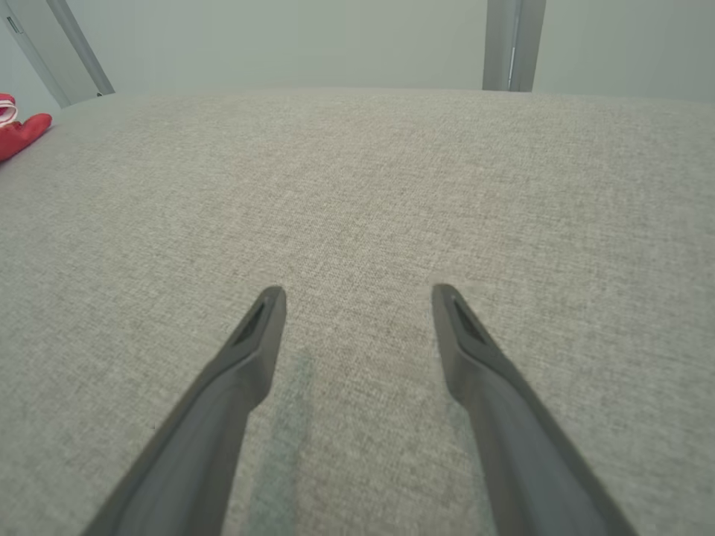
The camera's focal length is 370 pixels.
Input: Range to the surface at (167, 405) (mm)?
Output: Relative to the camera, the surface at (167, 405) sits at a depth of 115 mm.
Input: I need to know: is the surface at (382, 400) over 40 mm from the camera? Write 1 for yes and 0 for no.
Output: 1
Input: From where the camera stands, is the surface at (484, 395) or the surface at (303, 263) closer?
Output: In the comparison between the surface at (484, 395) and the surface at (303, 263), the closer to the camera is the surface at (484, 395).
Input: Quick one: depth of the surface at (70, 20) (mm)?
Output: Seen from the camera, the surface at (70, 20) lies at a depth of 823 mm.
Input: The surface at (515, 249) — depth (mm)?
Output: The surface at (515, 249) has a depth from the camera of 138 mm.
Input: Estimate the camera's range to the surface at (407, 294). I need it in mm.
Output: The surface at (407, 294) has a depth from the camera of 130 mm.
